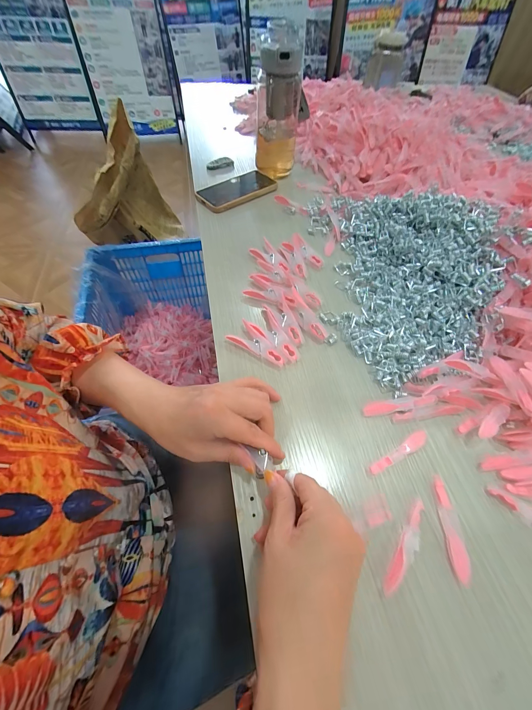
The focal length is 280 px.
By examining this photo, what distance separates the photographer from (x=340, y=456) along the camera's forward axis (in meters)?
0.279

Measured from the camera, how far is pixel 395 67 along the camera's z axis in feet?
3.018

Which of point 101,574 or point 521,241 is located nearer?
point 101,574

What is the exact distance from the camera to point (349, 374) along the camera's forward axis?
13.06 inches

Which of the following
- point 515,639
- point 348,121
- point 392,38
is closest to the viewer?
point 515,639

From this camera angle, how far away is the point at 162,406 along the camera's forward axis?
26.0 cm

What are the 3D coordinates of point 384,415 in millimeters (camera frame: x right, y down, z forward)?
(129, 66, 302)

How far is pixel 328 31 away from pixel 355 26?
0.320 m

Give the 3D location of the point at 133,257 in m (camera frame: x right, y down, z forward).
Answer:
(-0.481, -0.354, 1.003)

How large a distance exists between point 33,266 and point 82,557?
6.454 feet

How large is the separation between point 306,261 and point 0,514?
42.3 cm

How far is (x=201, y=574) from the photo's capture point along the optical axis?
0.376 meters

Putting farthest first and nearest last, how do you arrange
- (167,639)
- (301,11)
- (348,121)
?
(301,11) > (348,121) > (167,639)

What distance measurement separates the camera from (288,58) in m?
0.440

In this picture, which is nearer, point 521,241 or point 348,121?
point 521,241

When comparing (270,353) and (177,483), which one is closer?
(270,353)

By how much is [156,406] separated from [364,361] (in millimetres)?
242

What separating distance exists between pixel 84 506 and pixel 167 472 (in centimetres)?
26.1

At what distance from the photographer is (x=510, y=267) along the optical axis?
358 mm

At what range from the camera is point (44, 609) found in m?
0.179

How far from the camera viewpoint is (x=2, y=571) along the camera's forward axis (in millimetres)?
164

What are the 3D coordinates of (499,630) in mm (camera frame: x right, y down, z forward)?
(175, 206, 207)

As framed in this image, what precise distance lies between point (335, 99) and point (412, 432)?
86.3 cm
